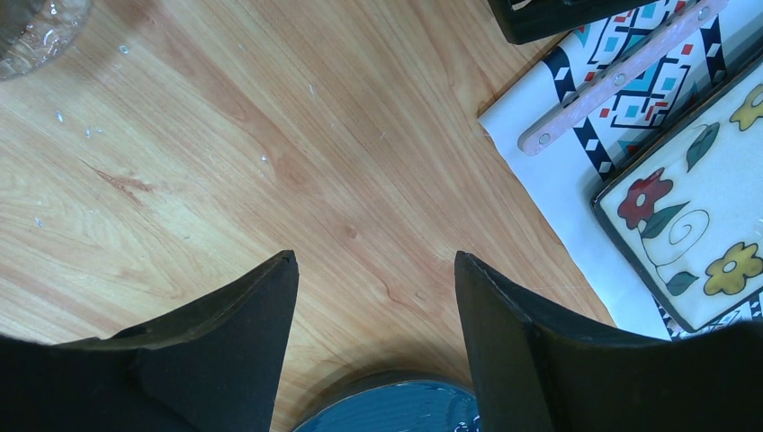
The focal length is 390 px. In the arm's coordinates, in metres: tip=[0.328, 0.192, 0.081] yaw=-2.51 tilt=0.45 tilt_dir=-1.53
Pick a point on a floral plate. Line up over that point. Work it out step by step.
Floral plate: at (693, 216)
Spot straight below the gripper: (335, 190)
Error right in the image ≈ 0.239 m
Error up in the image ≈ -0.042 m
Image right, in the arm's axes = (cos(yaw), sin(yaw)) = (cos(-2.51), sin(-2.51)) = (-0.807, -0.590)
Image up, in the arm's axes = (-sin(yaw), cos(yaw)) = (0.590, -0.807)
Move = error right * image right + error up * image up = 0.239 * (-0.807, -0.590) + (-0.042) * (0.590, -0.807) = (-0.218, -0.107) m
Goal = tip + move = (0.328, 0.192) + (-0.218, -0.107) = (0.110, 0.085) m
Length of the move = sqrt((-0.218)^2 + (-0.107)^2) = 0.243 m
Lined up already (within 0.02 m)? 0.243 >= 0.02, so no
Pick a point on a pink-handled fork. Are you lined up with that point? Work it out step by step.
Pink-handled fork: at (612, 77)
Spot straight below the gripper: (335, 190)
Error right in the image ≈ 0.142 m
Error up in the image ≈ 0.052 m
Image right, in the arm's axes = (cos(yaw), sin(yaw)) = (cos(-2.51), sin(-2.51)) = (-0.807, -0.590)
Image up, in the arm's axes = (-sin(yaw), cos(yaw)) = (0.590, -0.807)
Move = error right * image right + error up * image up = 0.142 * (-0.807, -0.590) + 0.052 * (0.590, -0.807) = (-0.084, -0.126) m
Goal = tip + move = (0.328, 0.192) + (-0.084, -0.126) = (0.244, 0.066) m
Length of the move = sqrt((-0.084)^2 + (-0.126)^2) = 0.151 m
Lined up (within 0.02 m)? 0.151 >= 0.02, so no
